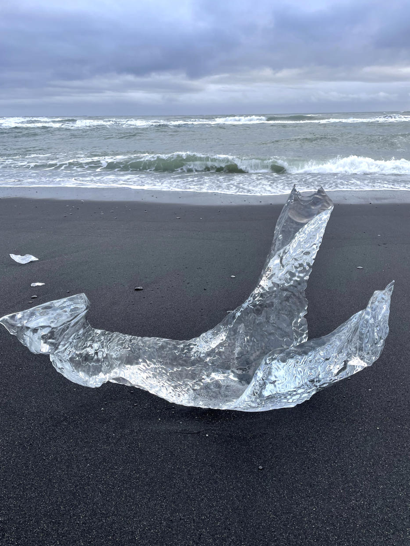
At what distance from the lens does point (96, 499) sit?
4.93 ft

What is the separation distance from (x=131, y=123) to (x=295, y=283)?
31920 mm

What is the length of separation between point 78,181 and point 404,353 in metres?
8.29

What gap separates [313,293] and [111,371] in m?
1.90

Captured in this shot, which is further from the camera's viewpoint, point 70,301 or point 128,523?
point 70,301

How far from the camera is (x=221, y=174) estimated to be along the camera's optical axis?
10324 mm

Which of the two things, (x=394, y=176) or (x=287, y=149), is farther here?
(x=287, y=149)

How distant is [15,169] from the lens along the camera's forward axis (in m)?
11.2

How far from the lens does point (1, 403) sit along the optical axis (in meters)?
2.01

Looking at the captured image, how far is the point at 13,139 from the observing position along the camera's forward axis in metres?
20.2

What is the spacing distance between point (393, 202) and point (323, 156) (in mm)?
5761

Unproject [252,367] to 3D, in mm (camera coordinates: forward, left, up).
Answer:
(2047, -240, -477)

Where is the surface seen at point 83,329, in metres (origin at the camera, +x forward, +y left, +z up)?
(2.04, 0.61, -0.28)

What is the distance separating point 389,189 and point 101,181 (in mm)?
6106

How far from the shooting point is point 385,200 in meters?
6.84

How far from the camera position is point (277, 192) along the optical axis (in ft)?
25.5

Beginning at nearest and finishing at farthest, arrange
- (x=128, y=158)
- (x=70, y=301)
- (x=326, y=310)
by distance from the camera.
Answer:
(x=70, y=301) < (x=326, y=310) < (x=128, y=158)

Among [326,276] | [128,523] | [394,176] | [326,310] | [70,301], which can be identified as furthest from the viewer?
[394,176]

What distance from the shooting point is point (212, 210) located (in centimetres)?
609

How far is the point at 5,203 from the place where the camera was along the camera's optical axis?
22.2 ft

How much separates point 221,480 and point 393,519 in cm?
62

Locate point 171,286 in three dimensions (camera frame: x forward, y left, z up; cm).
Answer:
(338, 28, -11)

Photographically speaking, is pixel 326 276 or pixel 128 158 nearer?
pixel 326 276
